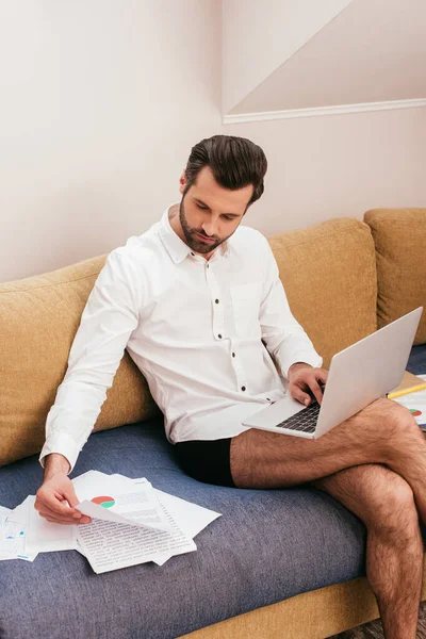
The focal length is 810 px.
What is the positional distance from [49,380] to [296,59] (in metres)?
1.28

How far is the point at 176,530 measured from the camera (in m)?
1.62

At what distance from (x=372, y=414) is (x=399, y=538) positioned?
0.27 metres

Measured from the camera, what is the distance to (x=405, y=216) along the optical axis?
8.87 ft

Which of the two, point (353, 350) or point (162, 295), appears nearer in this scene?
point (353, 350)

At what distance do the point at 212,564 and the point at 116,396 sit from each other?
2.01ft

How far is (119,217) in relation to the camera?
2.47 m

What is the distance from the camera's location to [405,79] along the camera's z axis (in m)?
2.91

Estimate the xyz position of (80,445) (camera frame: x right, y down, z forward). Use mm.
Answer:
(-287, 274, 1760)

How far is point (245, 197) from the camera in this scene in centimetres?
194

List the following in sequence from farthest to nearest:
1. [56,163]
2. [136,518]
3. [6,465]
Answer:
1. [56,163]
2. [6,465]
3. [136,518]

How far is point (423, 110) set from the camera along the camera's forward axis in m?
3.13

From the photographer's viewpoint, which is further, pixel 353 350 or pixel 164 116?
pixel 164 116

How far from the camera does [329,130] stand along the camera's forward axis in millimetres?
2881

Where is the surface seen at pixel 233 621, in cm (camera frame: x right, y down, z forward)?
(4, 62, 167)

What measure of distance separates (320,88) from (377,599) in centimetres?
171

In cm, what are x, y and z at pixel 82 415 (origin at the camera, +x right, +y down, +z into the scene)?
(-29, 21, 180)

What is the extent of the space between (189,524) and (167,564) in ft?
0.37

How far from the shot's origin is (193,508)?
1.70m

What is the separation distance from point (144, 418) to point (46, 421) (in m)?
0.35

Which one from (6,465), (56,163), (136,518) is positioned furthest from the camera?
(56,163)

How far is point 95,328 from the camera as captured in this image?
1927mm

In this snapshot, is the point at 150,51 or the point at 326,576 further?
the point at 150,51
